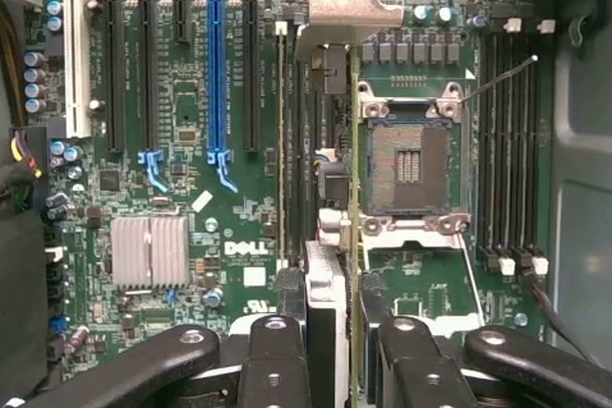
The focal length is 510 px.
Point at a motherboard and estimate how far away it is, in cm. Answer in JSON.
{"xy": [201, 150], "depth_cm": 30.6}
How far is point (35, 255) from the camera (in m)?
0.272
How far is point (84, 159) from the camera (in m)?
0.303
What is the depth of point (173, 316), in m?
0.310
